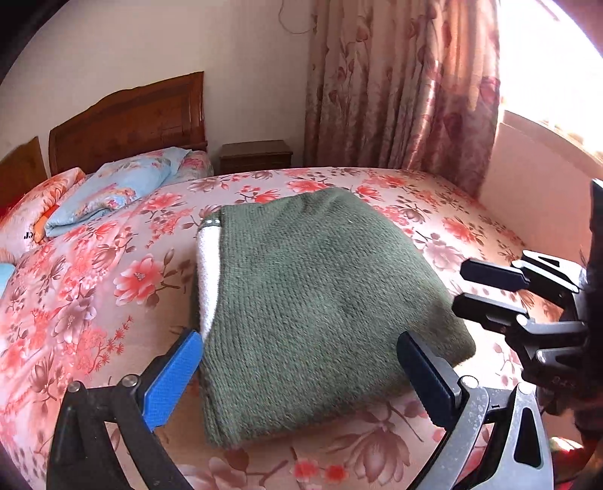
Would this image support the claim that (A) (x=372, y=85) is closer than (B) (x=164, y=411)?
No

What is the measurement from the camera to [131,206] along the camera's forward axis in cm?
38.7

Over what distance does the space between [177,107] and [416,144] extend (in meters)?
1.514

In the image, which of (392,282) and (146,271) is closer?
(392,282)

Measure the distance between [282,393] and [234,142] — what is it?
5.947 feet

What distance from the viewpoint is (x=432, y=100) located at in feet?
1.453

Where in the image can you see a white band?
(208,271)

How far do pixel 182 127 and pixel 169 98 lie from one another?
0.263 meters

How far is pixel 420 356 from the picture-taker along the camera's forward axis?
0.272 feet

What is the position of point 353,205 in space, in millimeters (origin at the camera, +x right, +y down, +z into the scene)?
(60, -64, 248)

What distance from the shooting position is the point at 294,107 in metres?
1.449

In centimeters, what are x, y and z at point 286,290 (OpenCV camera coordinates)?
(-0.9, 1.9, 15.8)

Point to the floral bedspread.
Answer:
[98,286]

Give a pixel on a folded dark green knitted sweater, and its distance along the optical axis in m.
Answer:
(312, 294), 0.156 m

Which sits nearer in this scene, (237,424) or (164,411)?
(164,411)

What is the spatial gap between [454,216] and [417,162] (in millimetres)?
278

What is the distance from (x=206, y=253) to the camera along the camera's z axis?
0.582 feet

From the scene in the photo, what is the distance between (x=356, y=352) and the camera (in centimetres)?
12.9

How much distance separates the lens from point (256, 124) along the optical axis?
58.73 inches

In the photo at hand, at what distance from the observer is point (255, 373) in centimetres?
11.6
